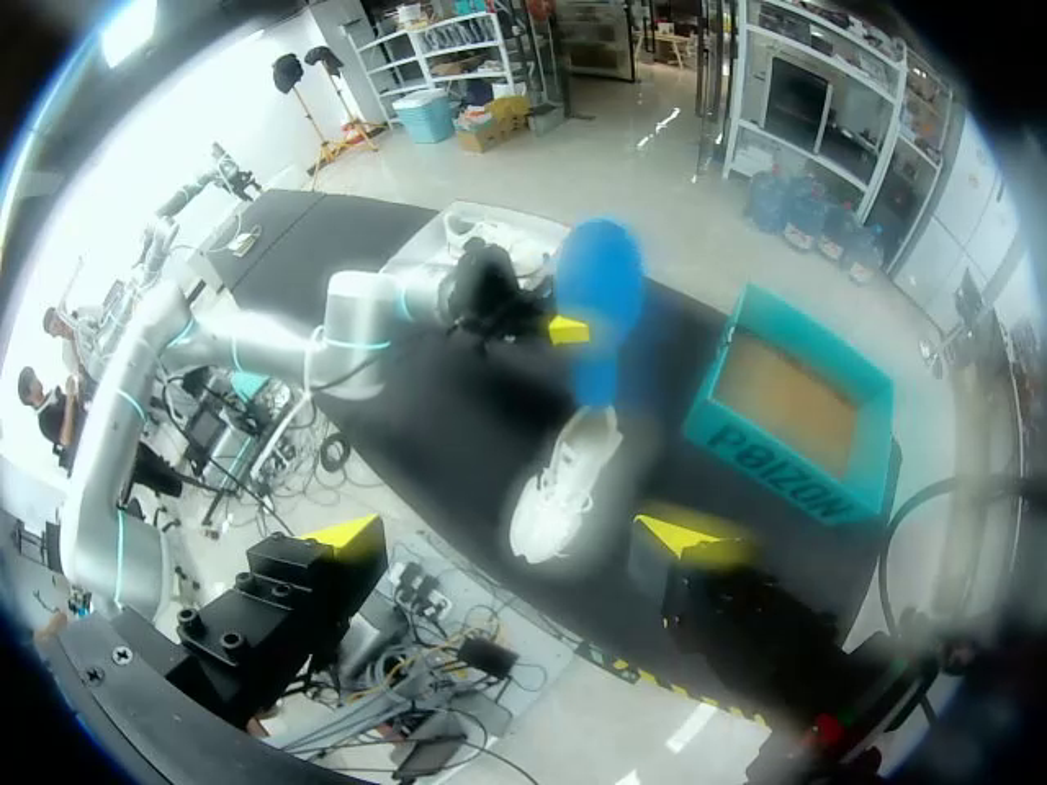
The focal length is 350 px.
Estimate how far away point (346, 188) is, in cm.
296.8
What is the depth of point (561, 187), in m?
2.185
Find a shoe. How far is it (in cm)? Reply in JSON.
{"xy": [553, 502], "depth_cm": 49.7}
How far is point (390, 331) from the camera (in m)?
0.466
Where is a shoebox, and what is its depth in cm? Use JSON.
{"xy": [790, 408], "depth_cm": 53.2}
